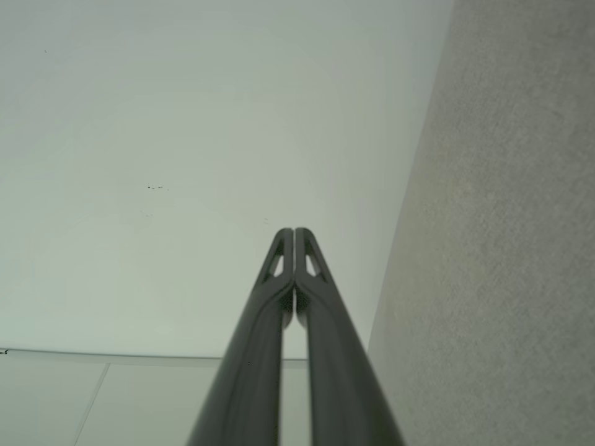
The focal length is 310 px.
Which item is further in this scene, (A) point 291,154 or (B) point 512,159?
(A) point 291,154

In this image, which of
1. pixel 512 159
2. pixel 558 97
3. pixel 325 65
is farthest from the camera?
pixel 325 65

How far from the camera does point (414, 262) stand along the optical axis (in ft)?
1.15

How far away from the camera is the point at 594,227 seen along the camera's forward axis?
0.456ft

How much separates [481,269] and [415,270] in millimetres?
126

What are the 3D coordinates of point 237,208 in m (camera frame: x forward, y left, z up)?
(0.568, 0.114, 0.028)

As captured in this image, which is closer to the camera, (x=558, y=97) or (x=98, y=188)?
(x=558, y=97)

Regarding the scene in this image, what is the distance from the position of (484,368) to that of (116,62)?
582mm

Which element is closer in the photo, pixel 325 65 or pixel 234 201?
pixel 325 65

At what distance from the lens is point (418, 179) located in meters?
0.34

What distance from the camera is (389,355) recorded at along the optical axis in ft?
1.44

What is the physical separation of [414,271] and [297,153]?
0.28 meters

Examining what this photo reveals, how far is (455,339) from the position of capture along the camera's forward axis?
257mm

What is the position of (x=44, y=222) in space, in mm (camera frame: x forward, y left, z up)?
(580, 509, 1)

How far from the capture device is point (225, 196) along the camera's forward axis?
1.814 ft

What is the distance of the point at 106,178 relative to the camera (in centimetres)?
53.3

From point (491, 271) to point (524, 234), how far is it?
0.04m

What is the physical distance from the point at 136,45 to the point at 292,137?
26.9 cm

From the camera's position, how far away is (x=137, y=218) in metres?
0.58

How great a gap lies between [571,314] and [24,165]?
75.2 cm

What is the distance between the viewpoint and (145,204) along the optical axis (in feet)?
1.84

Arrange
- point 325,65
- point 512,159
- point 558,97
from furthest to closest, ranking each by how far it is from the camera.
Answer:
point 325,65, point 512,159, point 558,97

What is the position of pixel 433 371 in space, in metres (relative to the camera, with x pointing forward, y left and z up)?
(0.297, -0.134, -0.147)
